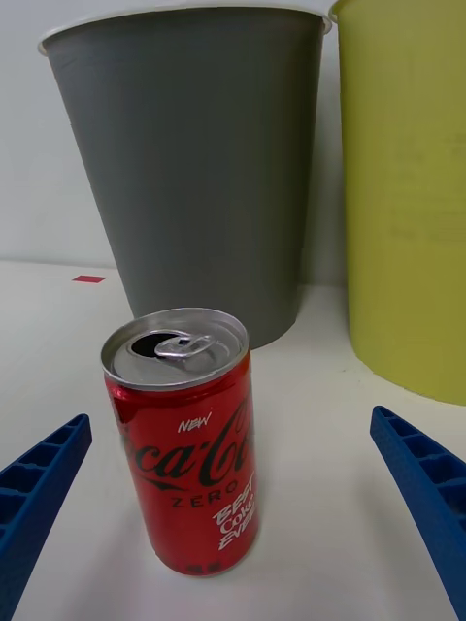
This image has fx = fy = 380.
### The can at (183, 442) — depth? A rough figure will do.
Its depth is about 12cm.

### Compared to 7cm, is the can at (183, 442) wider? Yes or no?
no

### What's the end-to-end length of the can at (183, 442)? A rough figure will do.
It's 11cm long.

